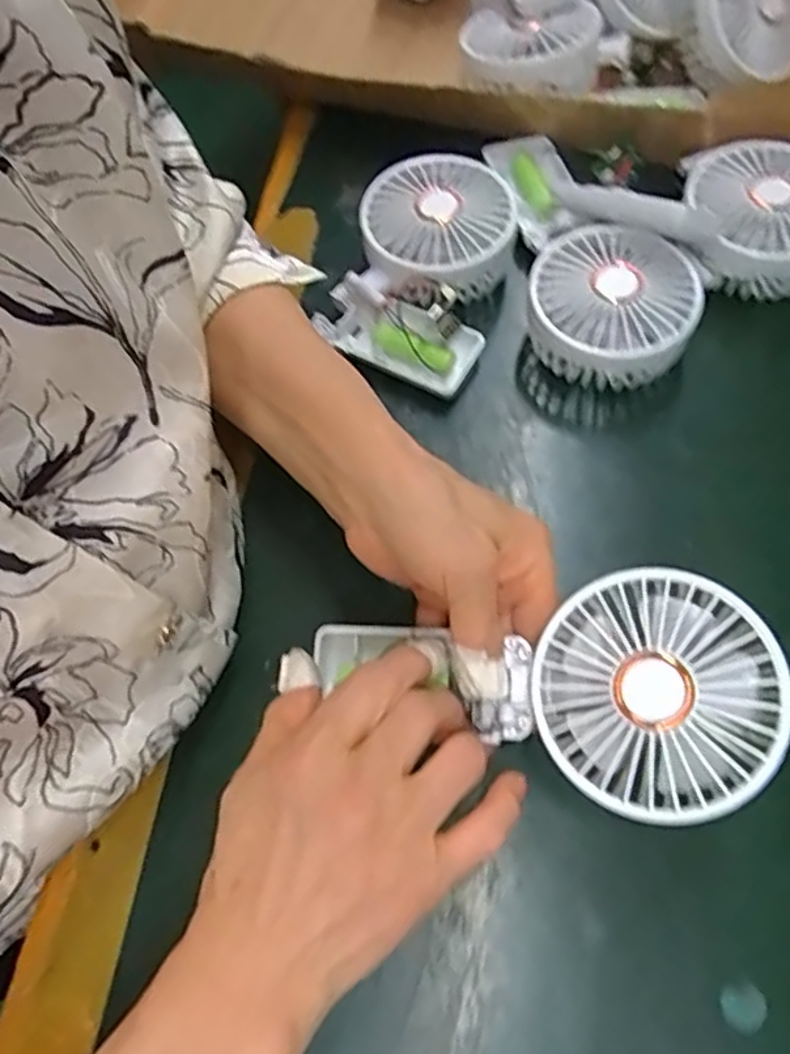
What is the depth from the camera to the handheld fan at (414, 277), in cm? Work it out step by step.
Opposite edges: (470, 157), (381, 371)
Physical span across the view ≈ 13.1 cm
Apparent span = √((470 − 381)² + (371 − 157)²) = 232 px
Focal length ≈ 730 px
Distance = focal length × physical span / apparent span = 730 × 13.1 / 232 = 41.2 cm
